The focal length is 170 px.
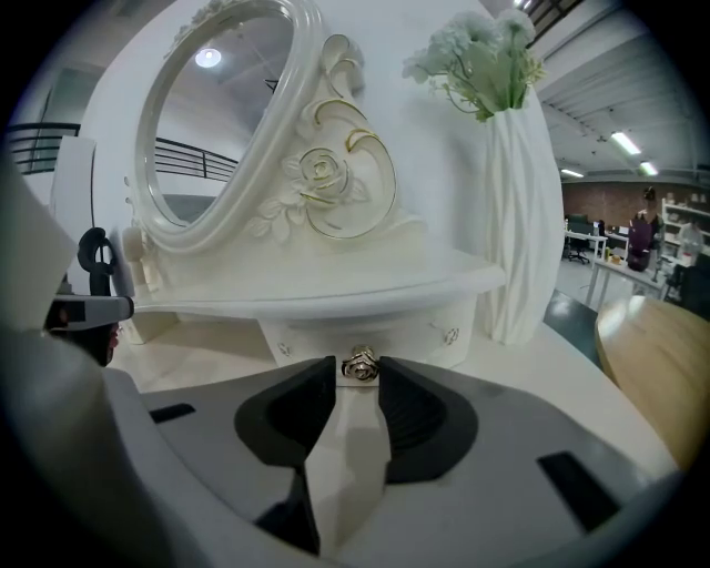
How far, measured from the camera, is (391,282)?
0.097 meters

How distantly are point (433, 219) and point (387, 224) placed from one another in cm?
8.4

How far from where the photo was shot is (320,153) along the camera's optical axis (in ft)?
0.541

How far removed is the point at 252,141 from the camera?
0.160m

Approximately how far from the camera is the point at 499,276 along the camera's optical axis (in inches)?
3.43

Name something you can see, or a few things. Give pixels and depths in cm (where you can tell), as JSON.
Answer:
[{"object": "small drawer", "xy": [372, 330], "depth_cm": 11.7}, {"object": "tall white vase", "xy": [519, 221]}]

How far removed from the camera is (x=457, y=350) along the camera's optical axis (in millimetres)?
119

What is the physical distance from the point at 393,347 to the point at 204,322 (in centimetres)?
37.3

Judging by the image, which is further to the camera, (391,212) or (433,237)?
(433,237)

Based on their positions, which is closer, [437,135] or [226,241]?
[437,135]

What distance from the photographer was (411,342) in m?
0.121

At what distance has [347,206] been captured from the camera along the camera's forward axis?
18.9 cm

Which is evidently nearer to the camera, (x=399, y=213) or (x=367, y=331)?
(x=367, y=331)

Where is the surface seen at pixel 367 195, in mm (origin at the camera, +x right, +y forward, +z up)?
(12, 183, 97)

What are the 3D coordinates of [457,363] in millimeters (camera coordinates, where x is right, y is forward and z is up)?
(88, 126, -74)

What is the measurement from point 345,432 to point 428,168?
1.010 feet

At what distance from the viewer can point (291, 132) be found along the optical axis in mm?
161

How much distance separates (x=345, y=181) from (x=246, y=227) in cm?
15.7
